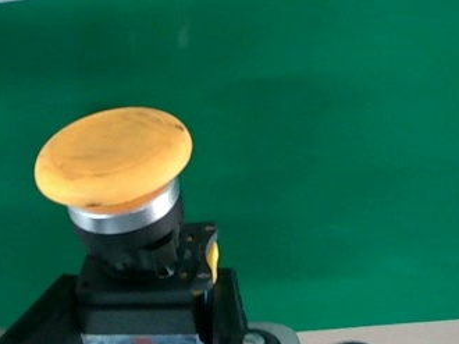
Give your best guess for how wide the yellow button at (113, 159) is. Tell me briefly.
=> Something like 3.6 centimetres.
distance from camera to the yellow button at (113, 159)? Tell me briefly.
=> Estimated at 12.8 centimetres.
